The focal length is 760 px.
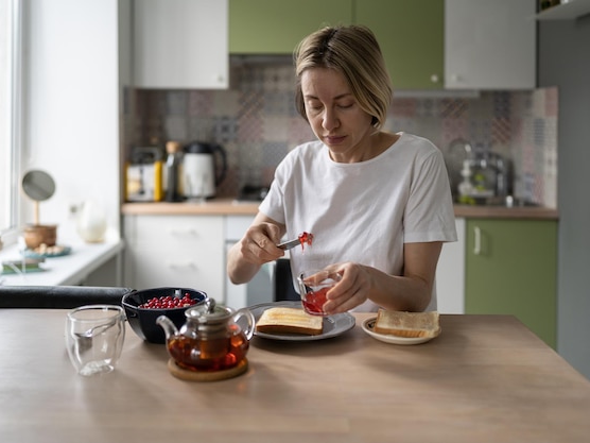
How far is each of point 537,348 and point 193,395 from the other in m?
0.68

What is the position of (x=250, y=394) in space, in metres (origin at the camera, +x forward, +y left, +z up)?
(1.23, 0.07, -0.28)

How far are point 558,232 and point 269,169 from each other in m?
1.62

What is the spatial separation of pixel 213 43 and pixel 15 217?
1.29 metres

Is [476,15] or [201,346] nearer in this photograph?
[201,346]

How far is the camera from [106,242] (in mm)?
3647

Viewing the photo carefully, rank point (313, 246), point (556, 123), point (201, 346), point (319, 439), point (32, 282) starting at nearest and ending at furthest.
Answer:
point (319, 439) < point (201, 346) < point (313, 246) < point (32, 282) < point (556, 123)

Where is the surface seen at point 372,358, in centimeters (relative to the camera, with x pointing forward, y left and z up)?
(142, -14, -25)

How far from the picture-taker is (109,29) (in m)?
3.61

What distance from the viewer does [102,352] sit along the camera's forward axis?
1.33 m

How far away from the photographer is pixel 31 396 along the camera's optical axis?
1.22m

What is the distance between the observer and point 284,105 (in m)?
4.30

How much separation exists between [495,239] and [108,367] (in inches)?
104

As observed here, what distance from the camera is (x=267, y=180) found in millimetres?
4359

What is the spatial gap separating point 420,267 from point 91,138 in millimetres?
2315

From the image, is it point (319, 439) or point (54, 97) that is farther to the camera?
point (54, 97)

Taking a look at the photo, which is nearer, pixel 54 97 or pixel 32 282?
pixel 32 282

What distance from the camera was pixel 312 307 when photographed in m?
1.55

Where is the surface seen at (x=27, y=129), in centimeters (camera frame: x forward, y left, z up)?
(364, 128, 44)

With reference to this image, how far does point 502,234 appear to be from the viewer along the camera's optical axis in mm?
3650

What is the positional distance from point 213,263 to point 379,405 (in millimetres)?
2650

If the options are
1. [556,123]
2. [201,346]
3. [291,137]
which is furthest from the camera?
[291,137]

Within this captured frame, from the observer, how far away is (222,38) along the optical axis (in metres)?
3.86
